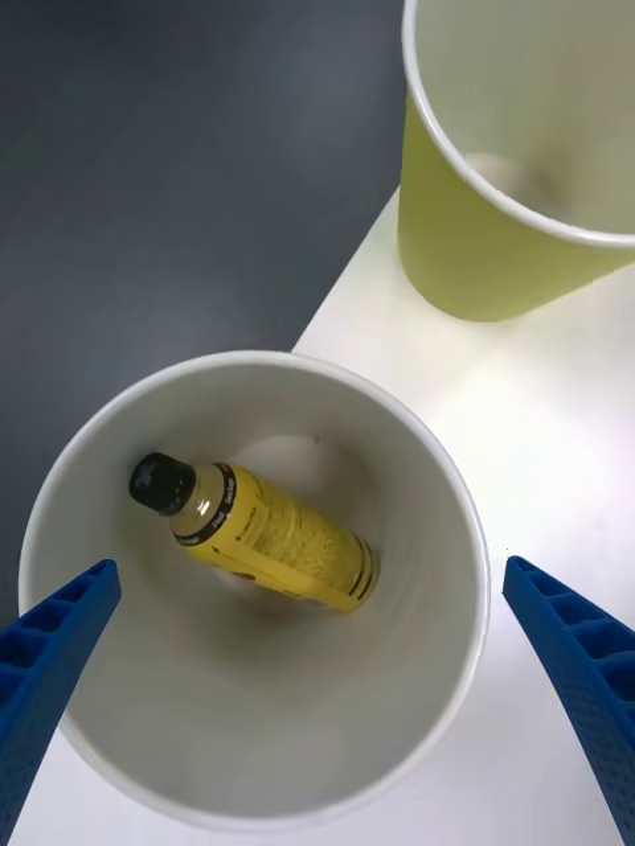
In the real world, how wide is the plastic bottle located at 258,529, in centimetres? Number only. 6.1
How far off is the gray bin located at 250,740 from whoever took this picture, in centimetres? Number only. 27.2
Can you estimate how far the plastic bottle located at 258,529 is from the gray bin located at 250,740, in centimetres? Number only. 11.1
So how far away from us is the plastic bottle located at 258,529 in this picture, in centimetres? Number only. 31.2
